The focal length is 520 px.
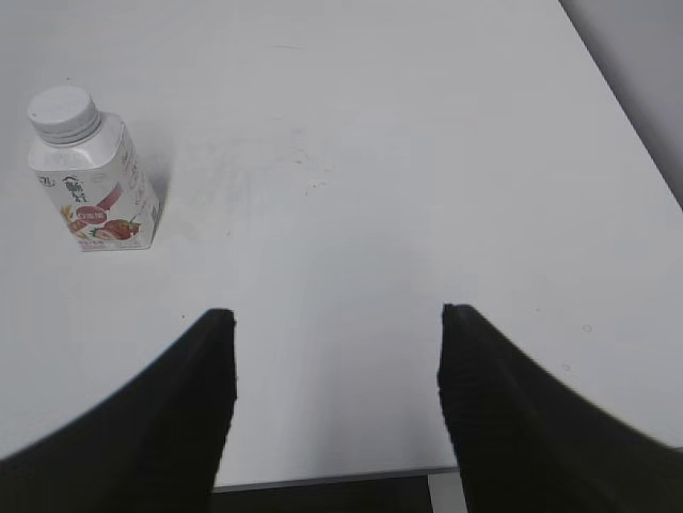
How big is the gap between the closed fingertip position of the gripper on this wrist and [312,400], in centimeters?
25.0

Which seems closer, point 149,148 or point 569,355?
point 569,355

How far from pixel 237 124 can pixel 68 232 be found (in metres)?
0.18

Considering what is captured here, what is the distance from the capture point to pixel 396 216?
0.45 m

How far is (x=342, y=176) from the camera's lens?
1.567 ft

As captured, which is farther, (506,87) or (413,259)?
(506,87)

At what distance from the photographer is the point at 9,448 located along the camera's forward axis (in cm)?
33.4

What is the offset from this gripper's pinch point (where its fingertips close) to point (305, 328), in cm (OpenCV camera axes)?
(-2.7, 4.2, 26.5)

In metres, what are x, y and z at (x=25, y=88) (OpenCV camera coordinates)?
(-0.329, -0.154, 0.545)

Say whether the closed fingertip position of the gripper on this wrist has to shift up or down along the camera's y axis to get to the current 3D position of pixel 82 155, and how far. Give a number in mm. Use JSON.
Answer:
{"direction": "up", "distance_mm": 79}

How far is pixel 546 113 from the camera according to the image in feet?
1.75

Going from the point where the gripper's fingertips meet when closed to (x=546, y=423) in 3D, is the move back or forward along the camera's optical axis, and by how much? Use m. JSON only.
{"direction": "back", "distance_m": 0.047}

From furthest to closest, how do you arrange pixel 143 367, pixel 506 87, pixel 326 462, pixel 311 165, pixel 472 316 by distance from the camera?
pixel 506 87 → pixel 311 165 → pixel 143 367 → pixel 326 462 → pixel 472 316

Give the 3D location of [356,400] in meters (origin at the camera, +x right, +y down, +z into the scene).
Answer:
(0.009, 0.110, 0.356)

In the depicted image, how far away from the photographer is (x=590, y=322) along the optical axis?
15.47 inches

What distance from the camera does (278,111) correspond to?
0.53 metres

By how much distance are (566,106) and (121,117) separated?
449 mm

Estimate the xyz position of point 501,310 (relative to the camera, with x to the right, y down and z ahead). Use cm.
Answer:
(11.9, 5.5, 39.8)

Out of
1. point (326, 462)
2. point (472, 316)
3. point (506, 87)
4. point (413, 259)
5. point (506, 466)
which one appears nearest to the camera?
point (506, 466)

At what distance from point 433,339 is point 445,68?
32.5cm

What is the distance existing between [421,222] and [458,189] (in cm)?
5.3

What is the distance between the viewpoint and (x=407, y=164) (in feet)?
1.60

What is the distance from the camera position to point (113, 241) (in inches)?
16.34

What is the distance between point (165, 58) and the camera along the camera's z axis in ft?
1.90

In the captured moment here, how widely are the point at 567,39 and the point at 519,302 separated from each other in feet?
1.22

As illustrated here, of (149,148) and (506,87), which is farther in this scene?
(506,87)

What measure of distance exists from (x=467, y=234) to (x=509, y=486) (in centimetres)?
37.1
